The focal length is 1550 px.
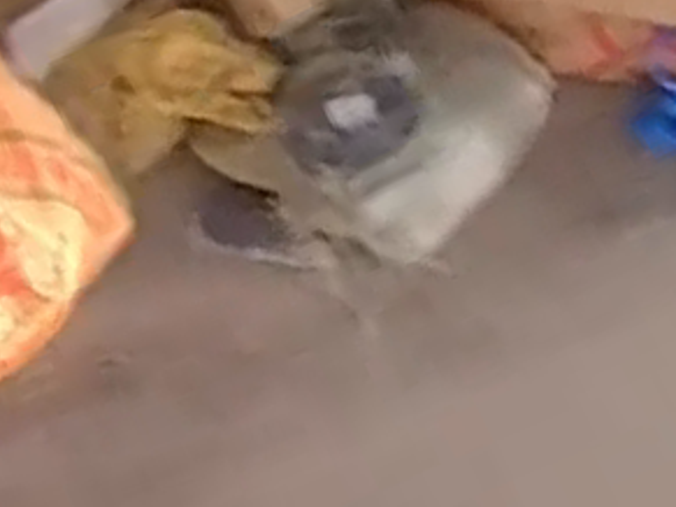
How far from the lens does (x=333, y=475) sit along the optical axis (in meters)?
1.689

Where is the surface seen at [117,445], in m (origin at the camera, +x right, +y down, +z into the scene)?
(-0.244, 0.213, 1.711)

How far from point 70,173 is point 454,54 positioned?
47.9 cm

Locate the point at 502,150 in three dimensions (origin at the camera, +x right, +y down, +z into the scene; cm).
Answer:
(19.5, -12.3, 187.2)

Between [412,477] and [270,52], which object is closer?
[412,477]

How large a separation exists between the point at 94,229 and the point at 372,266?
345 millimetres

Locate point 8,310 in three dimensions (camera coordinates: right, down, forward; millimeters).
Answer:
(-358, 62, 1667)

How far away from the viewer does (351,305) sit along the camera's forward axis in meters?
1.861

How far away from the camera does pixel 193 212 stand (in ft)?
6.439

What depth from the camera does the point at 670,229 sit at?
1964 mm

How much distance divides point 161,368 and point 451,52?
20.25 inches

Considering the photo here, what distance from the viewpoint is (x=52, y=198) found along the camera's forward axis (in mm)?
1729

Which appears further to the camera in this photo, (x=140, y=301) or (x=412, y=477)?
(x=140, y=301)

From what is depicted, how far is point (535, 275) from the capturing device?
1.922 meters

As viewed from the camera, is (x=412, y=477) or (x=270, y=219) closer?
(x=412, y=477)

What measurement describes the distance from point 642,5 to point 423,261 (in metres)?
0.392

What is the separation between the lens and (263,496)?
1.688 m

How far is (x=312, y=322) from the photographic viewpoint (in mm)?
1847

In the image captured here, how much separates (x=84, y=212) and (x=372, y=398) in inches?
15.23

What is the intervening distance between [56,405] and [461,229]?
0.554m

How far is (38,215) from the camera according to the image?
168.8 cm
